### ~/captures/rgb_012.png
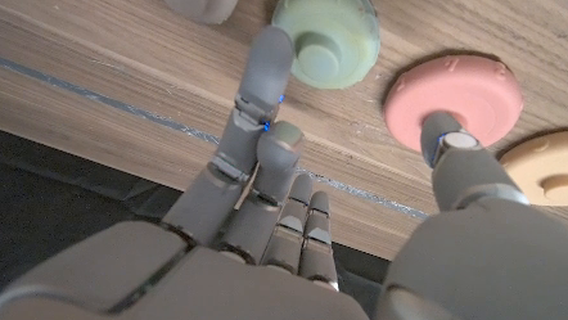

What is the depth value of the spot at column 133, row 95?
31.6 cm

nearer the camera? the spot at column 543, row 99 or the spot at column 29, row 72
the spot at column 543, row 99

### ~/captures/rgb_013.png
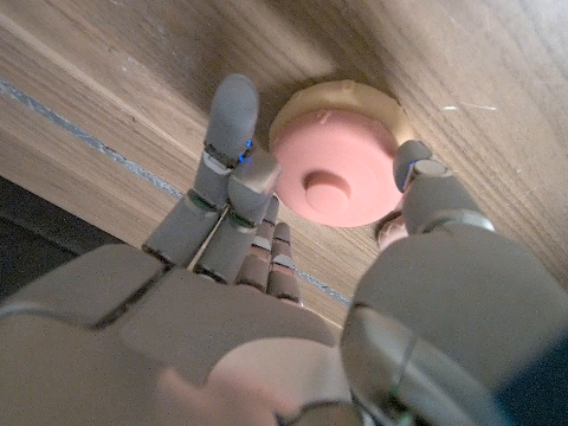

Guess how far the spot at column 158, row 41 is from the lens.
15.9 cm

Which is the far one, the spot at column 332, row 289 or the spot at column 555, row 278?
the spot at column 332, row 289

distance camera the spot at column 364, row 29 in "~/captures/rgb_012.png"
15.8 cm

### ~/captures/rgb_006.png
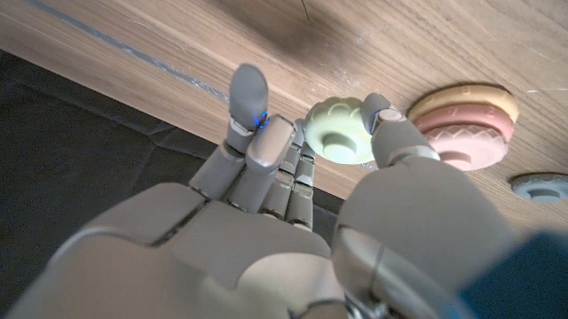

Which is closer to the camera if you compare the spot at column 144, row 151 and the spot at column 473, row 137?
the spot at column 473, row 137

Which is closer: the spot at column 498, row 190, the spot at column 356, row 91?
the spot at column 356, row 91

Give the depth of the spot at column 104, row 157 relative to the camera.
47.2 cm

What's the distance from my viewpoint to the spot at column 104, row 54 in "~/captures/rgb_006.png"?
33.6 cm

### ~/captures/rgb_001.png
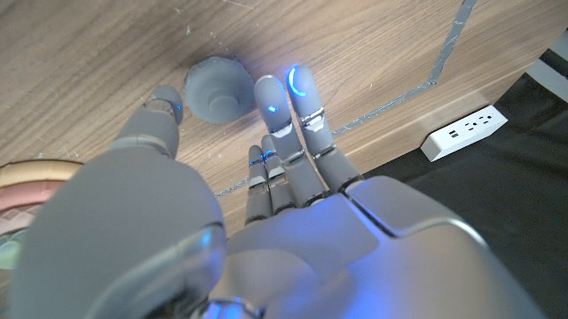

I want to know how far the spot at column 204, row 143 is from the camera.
23.4 cm

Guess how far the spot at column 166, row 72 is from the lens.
15.6 cm

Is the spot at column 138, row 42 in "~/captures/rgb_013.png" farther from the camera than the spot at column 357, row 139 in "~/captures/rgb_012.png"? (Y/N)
N

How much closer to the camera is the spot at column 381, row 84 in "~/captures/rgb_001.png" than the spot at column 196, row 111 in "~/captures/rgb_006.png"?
16.6 cm

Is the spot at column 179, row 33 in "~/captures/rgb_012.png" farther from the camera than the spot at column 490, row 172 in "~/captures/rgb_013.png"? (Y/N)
Y

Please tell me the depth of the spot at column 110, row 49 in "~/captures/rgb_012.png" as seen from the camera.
26.4 cm

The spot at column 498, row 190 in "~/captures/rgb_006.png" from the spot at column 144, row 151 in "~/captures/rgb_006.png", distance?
74.3 cm

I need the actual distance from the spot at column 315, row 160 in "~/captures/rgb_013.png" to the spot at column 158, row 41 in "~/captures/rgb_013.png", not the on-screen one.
11.5 cm

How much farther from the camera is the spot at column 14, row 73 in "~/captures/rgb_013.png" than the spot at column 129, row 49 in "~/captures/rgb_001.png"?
8.1 cm

